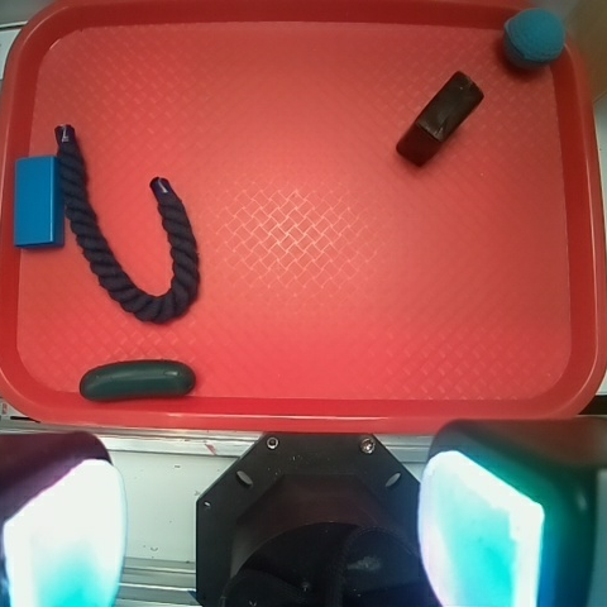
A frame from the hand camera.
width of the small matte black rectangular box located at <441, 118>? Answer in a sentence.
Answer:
Side to side, the width of the small matte black rectangular box located at <441, 118> is about 2.2 cm.
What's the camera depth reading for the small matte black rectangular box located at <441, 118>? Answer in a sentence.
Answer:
The estimated depth of the small matte black rectangular box located at <441, 118> from the camera is 24.4 cm.
